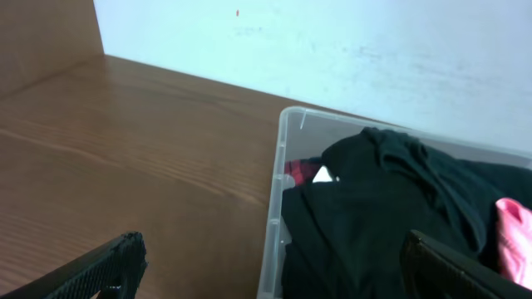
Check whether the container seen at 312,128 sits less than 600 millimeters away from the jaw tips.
Yes
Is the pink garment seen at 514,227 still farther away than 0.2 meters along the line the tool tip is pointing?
No
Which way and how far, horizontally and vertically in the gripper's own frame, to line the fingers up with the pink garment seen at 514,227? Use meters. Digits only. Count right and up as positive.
+0.201, -0.081
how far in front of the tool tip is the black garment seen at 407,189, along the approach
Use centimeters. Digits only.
13.1
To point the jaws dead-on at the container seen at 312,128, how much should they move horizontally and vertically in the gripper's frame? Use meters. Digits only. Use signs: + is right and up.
+0.059, -0.060
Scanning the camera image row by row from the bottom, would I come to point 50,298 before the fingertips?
Yes
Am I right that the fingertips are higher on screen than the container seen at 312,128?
No
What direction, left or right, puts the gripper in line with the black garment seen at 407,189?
right
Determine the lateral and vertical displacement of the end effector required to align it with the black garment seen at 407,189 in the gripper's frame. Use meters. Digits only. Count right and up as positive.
+0.126, -0.067
